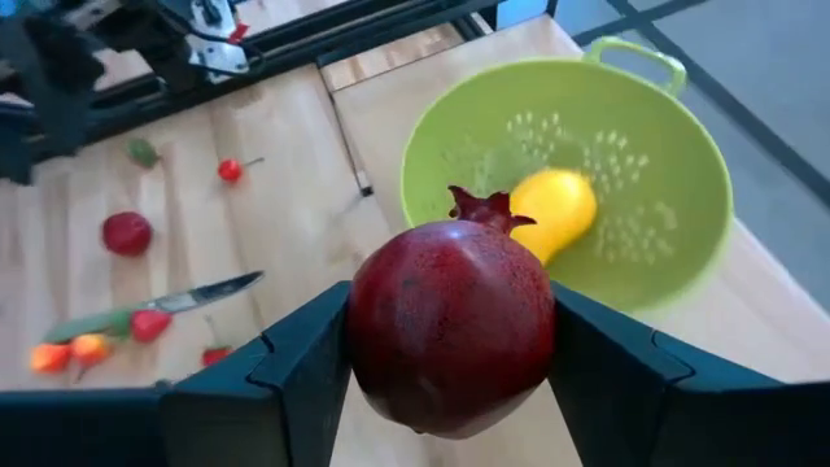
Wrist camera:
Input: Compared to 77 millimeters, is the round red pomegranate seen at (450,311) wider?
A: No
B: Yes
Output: A
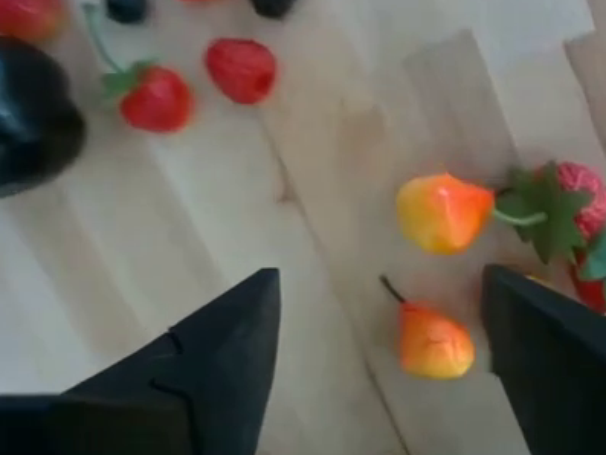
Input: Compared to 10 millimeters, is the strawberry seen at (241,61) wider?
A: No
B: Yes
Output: B
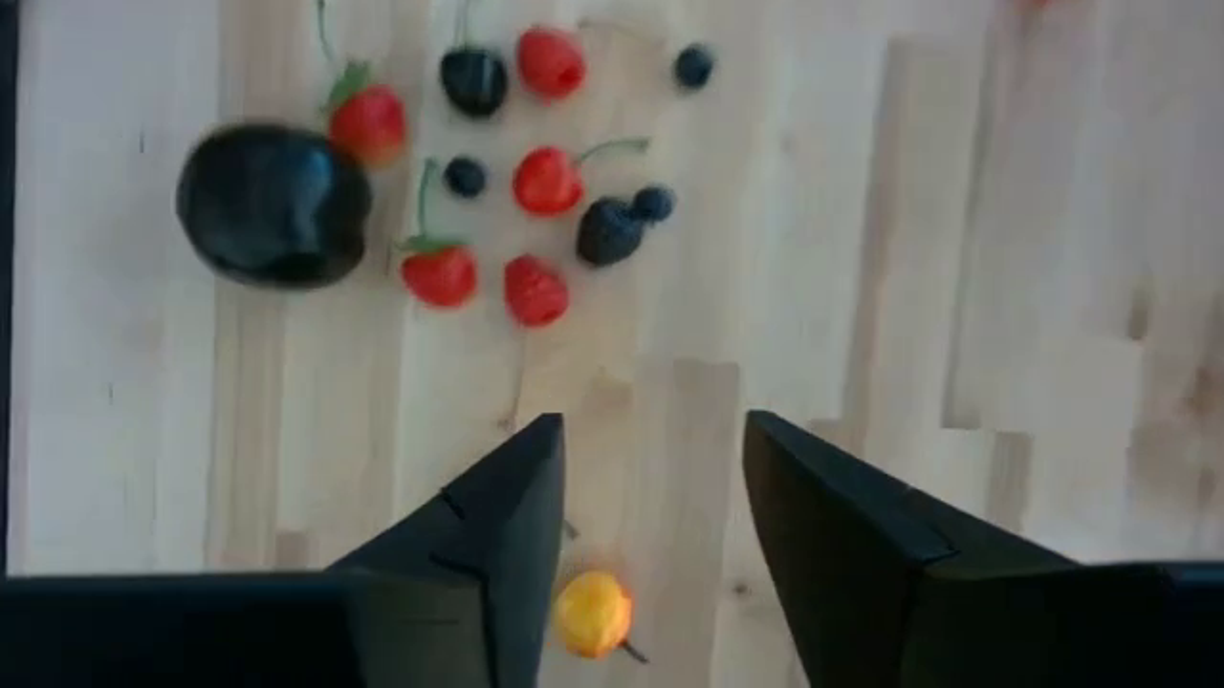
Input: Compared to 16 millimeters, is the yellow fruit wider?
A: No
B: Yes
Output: B
